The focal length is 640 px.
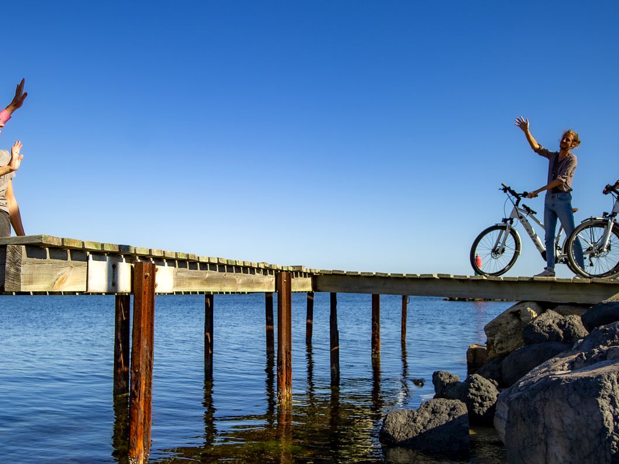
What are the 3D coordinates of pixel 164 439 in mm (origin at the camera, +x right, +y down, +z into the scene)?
(-2253, 3229, 9663)

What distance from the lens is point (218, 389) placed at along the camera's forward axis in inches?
581

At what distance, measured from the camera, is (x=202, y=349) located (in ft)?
79.8

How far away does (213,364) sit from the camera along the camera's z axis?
19.5m

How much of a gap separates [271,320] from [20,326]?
94.4ft

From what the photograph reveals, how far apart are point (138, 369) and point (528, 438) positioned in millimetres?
4266

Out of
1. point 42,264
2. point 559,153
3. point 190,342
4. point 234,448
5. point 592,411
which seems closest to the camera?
point 592,411

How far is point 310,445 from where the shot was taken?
31.0 feet

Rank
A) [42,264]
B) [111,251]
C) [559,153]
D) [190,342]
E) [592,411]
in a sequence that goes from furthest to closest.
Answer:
1. [190,342]
2. [559,153]
3. [111,251]
4. [42,264]
5. [592,411]

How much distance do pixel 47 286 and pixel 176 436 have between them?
4.78 metres

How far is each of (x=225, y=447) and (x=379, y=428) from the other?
9.76 feet

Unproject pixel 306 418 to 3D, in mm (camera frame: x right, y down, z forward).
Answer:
(-62, 3411, 11498)

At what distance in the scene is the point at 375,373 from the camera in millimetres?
18074

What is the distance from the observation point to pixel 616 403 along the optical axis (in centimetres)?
429

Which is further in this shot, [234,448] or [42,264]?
[234,448]

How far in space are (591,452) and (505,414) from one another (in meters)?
1.50

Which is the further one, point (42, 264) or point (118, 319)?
point (118, 319)

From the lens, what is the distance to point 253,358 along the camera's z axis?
2203 centimetres

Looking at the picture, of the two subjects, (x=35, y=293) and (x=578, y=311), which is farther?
(x=578, y=311)

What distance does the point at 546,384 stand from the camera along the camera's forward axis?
471 centimetres

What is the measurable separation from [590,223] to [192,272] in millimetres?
7447

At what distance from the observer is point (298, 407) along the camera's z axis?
12680mm

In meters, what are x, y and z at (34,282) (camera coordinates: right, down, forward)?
(-2.54, 0.47, 5.73)
